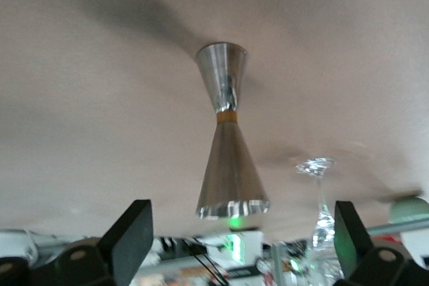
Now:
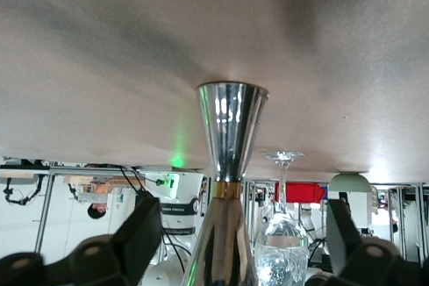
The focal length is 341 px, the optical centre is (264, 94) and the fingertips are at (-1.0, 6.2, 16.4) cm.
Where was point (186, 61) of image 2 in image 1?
[176, 25]
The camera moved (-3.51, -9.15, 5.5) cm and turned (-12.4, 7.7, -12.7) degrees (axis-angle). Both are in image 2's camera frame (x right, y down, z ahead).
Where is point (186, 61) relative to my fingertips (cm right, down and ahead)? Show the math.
In image 1: (176, 25)
Lens distortion: small
With the camera's turn undone = (176, 25) rotated by (12.4, -7.7, 12.7) degrees = (145, -87)
Shift in y = -87 - 61 = -148 px
Pixels from centre = -87 - 94 = -181 px
Depth = (focal length · move down - pixels from centre · move ahead) / shift = (341 · (-9.15) - (-181) · 5.5) / (-148) = (-3120.15 - (-995.5)) / (-148) = -2124.65 / (-148) = 14.4 cm
Right of the camera = (x - centre x) · depth / focal length = (186 - 264) · 14.4 / 341 = -3.3 cm
Down from the camera = (y - centre y) · depth / focal length = (61 - 94) · 14.4 / 341 = -1.4 cm
From the fingertips = (right, down, depth) - fingertips = (-3.3, -1.4, 14.4) - (-1.0, 6.2, 16.4) = (-2.3, -7.6, -2.0) cm
Between the fingers? no
